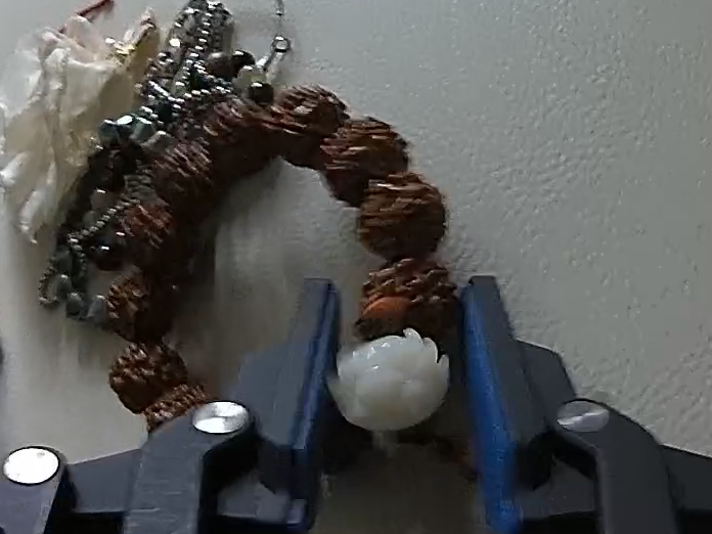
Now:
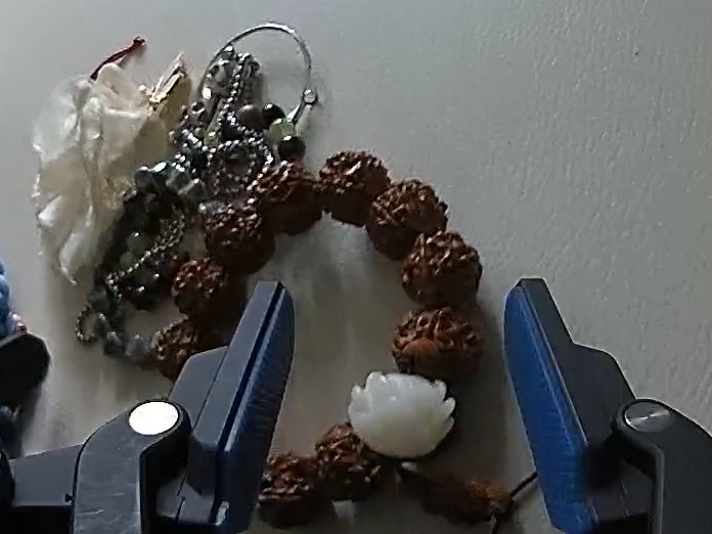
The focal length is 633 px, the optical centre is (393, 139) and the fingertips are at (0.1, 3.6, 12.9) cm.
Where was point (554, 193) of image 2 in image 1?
[535, 136]
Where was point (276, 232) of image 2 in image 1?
[230, 177]
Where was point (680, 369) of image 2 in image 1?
[675, 332]
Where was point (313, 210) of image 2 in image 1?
[263, 151]
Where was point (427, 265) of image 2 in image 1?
[384, 214]
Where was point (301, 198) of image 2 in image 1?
[249, 140]
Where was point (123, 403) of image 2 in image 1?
[88, 370]
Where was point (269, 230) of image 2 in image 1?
[221, 174]
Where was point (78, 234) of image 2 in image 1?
[40, 192]
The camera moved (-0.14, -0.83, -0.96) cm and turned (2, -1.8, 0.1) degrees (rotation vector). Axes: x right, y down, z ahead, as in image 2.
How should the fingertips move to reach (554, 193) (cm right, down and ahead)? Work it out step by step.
In image 1: (535, 136)
Lens distortion: small
Corrected for the turn = (535, 136) rotated by (-2, 1.8, -0.1) degrees = (556, 158)
Shift in y = 158 − 193 = -35 px
Pixels from centre = 158 − 139 = 19 px
Depth = (focal length × move down − pixels from centre × move ahead) / shift = (633 × (-0.83) − 19 × (-0.96)) / (-35) = (-525.39 − (-18.24)) / (-35) = -507.15 / (-35) = 14.5 cm
Right of the camera = (x − centre x) × depth / focal length = (554 − 393) × 14.5 / 633 = 3.7 cm
Down from the camera = (y − centre y) × depth / focal length = (193 − 139) × 14.5 / 633 = 1.2 cm
From the fingertips = (right, down, depth) − fingertips = (3.7, 1.2, 14.5) − (0.1, 3.6, 12.9) = (3.6, -2.4, 1.6) cm
Between the fingers? no
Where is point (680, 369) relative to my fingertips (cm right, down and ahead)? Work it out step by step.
In image 1: (675, 332)
Lens distortion: too large to triangulate
Depth ≈ 11.5 cm
Right of the camera ≈ 5.9 cm
Down from the camera ≈ 4.8 cm
From the fingertips = (right, down, depth) − fingertips = (5.9, 4.8, 11.5) − (0.1, 3.6, 12.9) = (5.8, 1.2, -1.4) cm
Between the fingers? no
